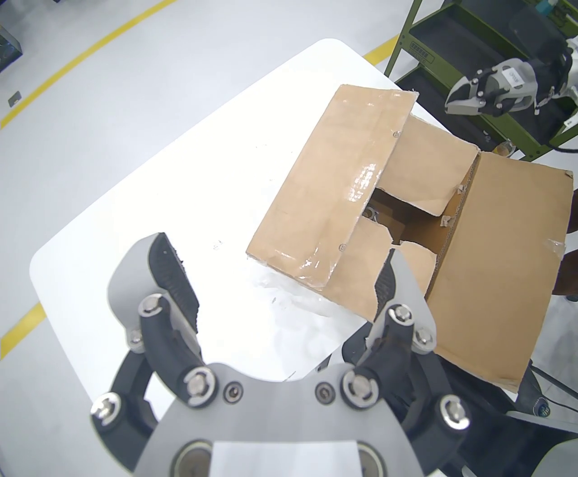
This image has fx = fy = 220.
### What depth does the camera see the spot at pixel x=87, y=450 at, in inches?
36.9 inches from the camera.

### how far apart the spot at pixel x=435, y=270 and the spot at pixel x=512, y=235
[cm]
Just about 10.2 centimeters.

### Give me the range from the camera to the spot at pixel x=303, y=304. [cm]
43.4 centimeters.

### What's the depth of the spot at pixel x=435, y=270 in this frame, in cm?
It's 26.0 centimeters away.

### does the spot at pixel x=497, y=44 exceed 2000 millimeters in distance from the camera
nope

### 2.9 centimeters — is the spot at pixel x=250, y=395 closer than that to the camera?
nope

